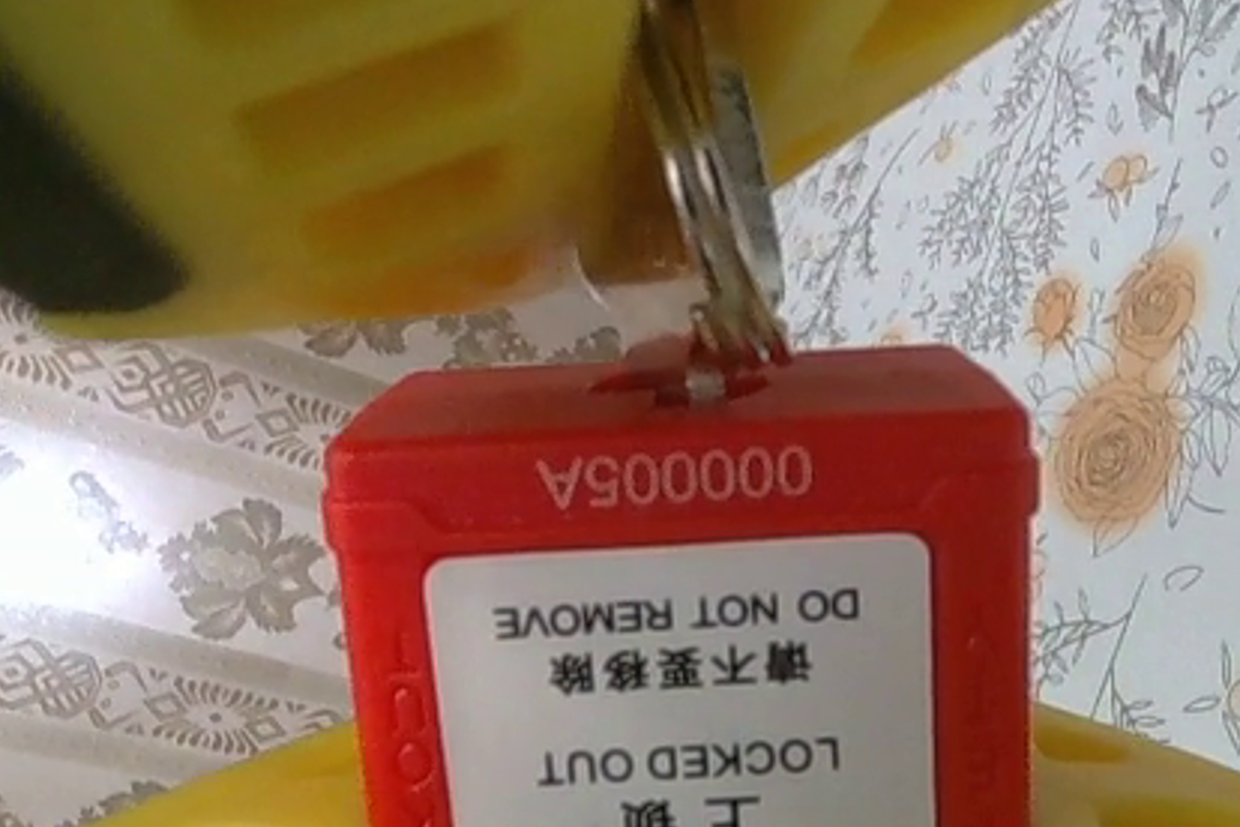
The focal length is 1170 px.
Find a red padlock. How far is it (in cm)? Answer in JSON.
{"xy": [693, 654], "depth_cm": 6.3}
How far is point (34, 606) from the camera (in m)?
0.511
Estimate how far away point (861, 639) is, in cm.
6.3
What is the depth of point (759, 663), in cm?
6.3
